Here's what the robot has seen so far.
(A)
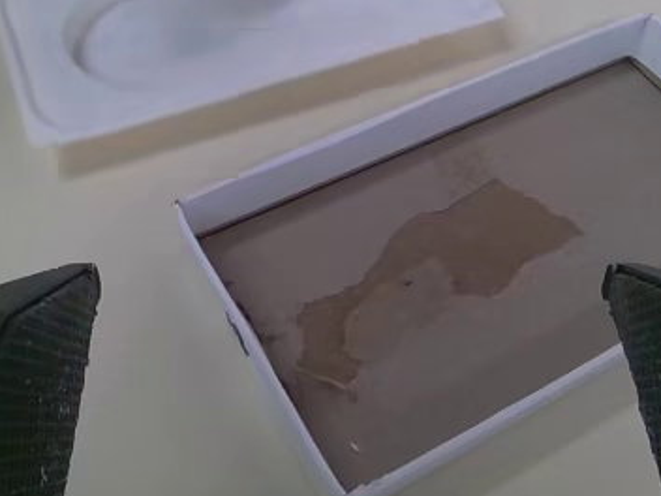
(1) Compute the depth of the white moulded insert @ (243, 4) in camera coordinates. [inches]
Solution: Roughly 10.9 inches
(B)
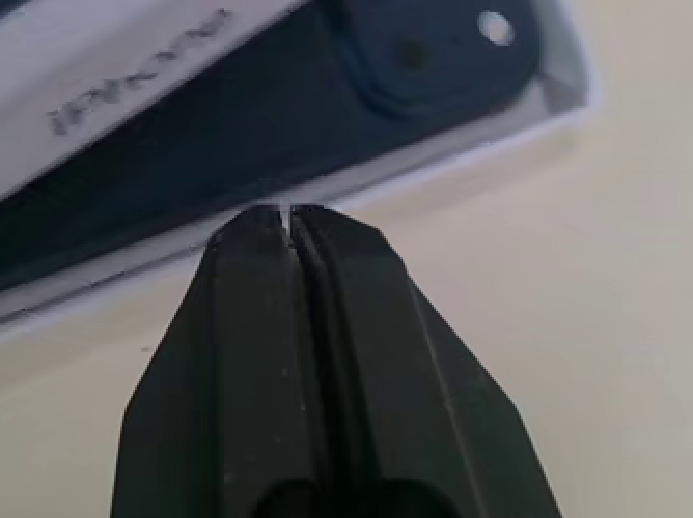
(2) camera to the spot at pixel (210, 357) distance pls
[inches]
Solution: Roughly 2.7 inches
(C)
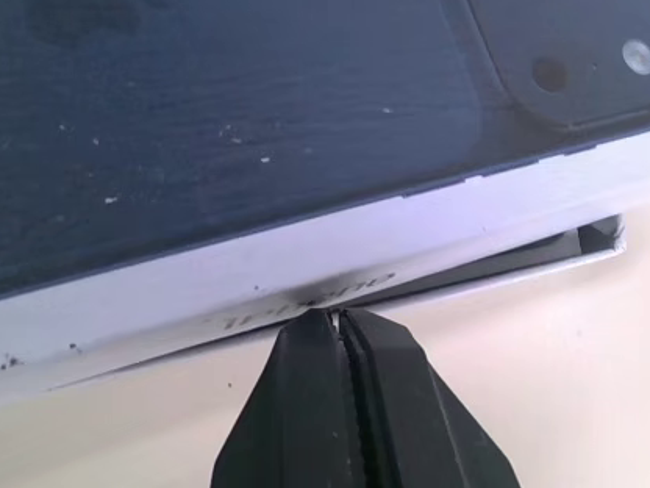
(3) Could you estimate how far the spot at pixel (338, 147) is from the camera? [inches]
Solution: Roughly 3.7 inches
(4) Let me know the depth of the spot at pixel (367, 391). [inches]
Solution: Roughly 2.9 inches
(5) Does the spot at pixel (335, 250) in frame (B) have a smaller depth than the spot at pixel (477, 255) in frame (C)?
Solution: Yep
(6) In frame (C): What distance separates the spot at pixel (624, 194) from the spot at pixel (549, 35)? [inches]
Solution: Roughly 1.2 inches
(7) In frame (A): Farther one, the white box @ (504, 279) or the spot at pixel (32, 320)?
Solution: The white box @ (504, 279)
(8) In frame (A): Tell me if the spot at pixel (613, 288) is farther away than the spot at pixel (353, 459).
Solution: Nope
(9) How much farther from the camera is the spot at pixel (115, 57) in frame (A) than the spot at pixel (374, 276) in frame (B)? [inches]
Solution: 7.2 inches
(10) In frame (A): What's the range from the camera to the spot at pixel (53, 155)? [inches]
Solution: Roughly 9.3 inches
